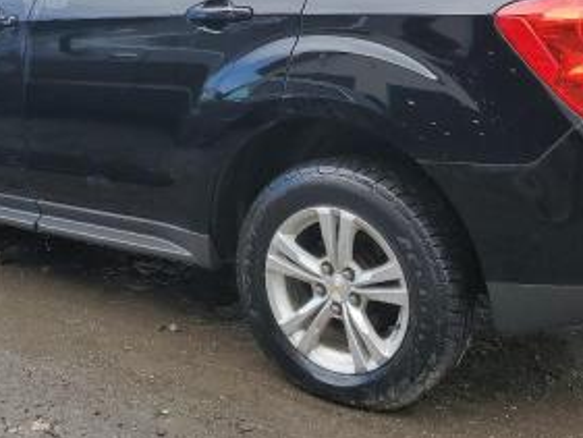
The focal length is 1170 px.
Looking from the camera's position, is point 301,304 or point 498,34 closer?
point 498,34

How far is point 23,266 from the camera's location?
16.5 feet

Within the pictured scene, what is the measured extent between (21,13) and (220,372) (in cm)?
152

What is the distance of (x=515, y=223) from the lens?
3.32 meters

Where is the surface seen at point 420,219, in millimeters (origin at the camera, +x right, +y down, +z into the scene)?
(378, -2, 3463)

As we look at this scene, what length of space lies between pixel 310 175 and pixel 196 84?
1.70 feet

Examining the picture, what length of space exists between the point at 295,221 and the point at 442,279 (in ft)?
1.72

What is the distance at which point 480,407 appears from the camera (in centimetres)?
381

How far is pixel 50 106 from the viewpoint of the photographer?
423cm

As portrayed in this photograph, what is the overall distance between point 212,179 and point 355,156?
0.52 meters

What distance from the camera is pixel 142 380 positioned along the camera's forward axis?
4.00 meters

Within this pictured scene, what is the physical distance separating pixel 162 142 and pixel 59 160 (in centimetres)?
52

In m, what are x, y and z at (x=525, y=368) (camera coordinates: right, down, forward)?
(0.80, 0.51, 4.08)

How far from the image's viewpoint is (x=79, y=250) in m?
5.24

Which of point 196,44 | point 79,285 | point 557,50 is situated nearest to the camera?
point 557,50

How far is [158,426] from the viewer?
3688mm

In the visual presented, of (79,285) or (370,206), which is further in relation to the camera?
(79,285)

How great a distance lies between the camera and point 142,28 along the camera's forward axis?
3944 mm

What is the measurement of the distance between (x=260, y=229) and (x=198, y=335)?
2.51 feet

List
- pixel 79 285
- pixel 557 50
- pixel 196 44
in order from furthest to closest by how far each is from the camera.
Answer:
pixel 79 285, pixel 196 44, pixel 557 50

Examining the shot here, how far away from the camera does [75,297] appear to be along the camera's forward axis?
4706mm

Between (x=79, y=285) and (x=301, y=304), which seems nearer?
(x=301, y=304)

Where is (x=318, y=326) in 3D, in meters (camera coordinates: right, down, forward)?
(0.08, 0.34, 3.76)
